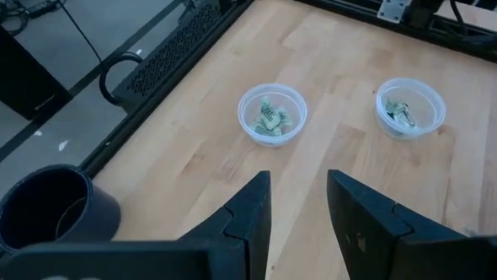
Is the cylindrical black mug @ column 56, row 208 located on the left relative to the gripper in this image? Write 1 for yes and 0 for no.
1
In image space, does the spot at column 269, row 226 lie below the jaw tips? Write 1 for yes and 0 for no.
1.
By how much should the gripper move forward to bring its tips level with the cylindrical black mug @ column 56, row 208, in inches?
About 8.1 inches.
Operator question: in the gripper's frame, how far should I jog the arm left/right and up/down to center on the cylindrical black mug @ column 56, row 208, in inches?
11.7 inches left, 6.5 inches down.
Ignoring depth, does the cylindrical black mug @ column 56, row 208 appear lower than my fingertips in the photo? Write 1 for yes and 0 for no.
1.
